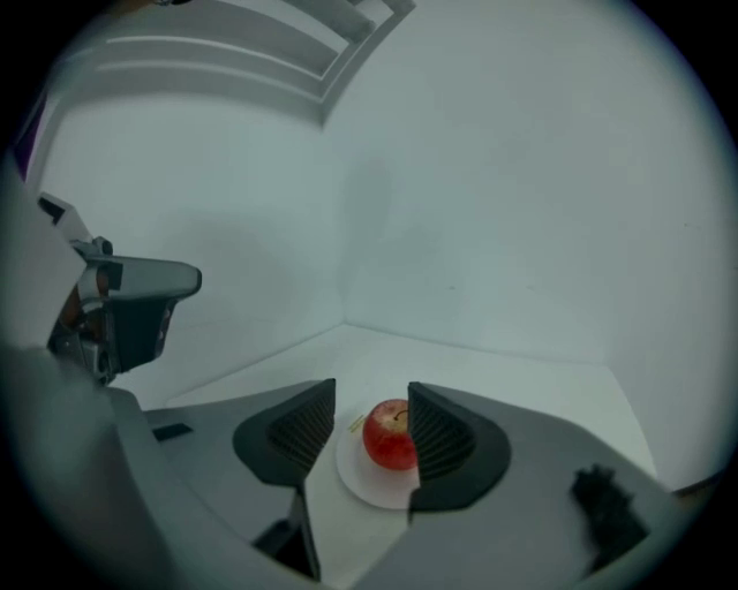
distance camera the spot at (489,331)
(in centimetres)
Around 34.7 cm
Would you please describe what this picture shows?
A gripper with dark ridged fingertips is positioned in front of a red apple on a white plate, inside a plain white-walled area with another robotic device at the left.
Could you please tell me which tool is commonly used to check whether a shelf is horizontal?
A spirit level
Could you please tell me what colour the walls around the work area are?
White or pale grey
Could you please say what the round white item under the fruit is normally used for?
Serving or holding food
Give me the direct distance from the apple seen at (390,436) to the spot at (352,413). (in centimetres)
Around 12.3 cm
